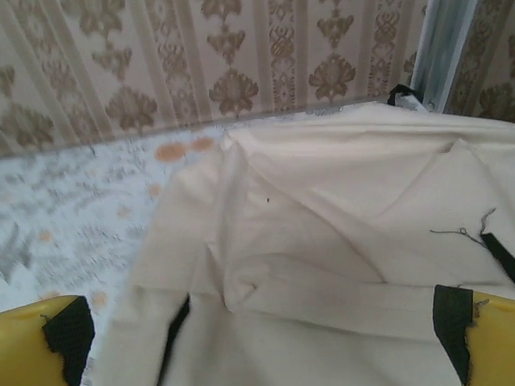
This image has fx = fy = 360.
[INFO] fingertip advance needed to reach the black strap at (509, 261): 143 millimeters.
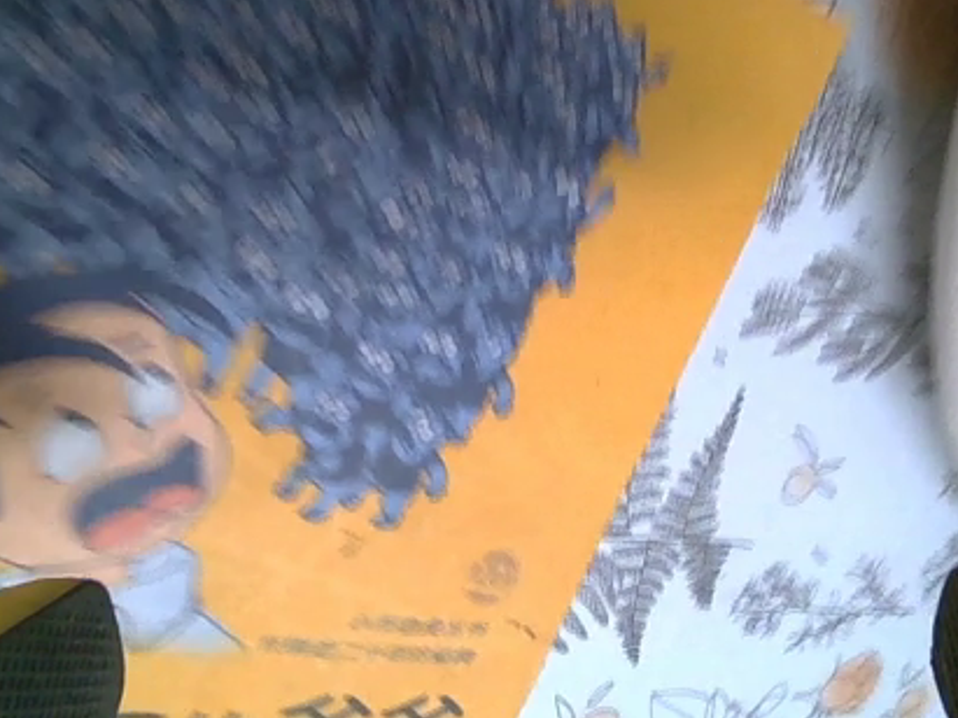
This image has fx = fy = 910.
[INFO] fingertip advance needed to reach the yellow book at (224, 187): 40 millimeters.
